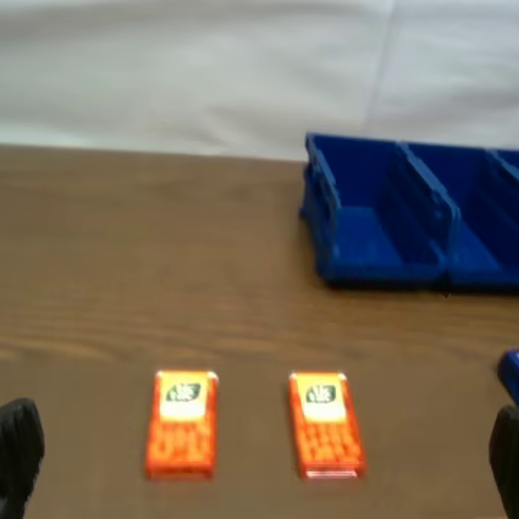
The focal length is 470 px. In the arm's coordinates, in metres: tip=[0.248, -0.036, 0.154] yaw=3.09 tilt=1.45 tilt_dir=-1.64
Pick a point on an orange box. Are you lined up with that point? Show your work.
Orange box: pixel (329, 446)
Spot straight below the gripper: below the picture
Gap right in the picture ≈ 0.053 m
Gap up in the picture ≈ 0.104 m
Picture right, in the arm's axes = (cos(yaw), sin(yaw)) = (cos(3.09), sin(3.09)) = (-0.999, 0.052)
Picture up, in the arm's axes = (-sin(yaw), cos(yaw)) = (-0.052, -0.999)
Move = gap right × picture right + gap up × picture up = 0.053 × (-0.999, 0.052) + 0.104 × (-0.052, -0.999) = (-0.058, -0.101) m
Goal = tip + move = (0.248, -0.036) + (-0.058, -0.101) = (0.190, -0.137) m
Distance to move = √((-0.058)² + (-0.101)²) = 0.116 m
Lined up (within 0.02 m)? 0.116 ≥ 0.02, so no
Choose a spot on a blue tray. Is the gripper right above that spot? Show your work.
Blue tray: pixel (447, 216)
Spot straight below the gripper: below the picture
Gap right in the picture ≈ 0.147 m
Gap up in the picture ≈ 0.279 m
Picture right, in the arm's axes = (cos(yaw), sin(yaw)) = (cos(3.09), sin(3.09)) = (-0.999, 0.052)
Picture up, in the arm's axes = (-sin(yaw), cos(yaw)) = (-0.052, -0.999)
Move = gap right × picture right + gap up × picture up = 0.147 × (-0.999, 0.052) + 0.279 × (-0.052, -0.999) = (-0.161, -0.271) m
Goal = tip + move = (0.248, -0.036) + (-0.161, -0.271) = (0.087, -0.307) m
Distance to move = √((-0.161)² + (-0.271)²) = 0.315 m
Lined up (within 0.02 m)? 0.315 ≥ 0.02, so no
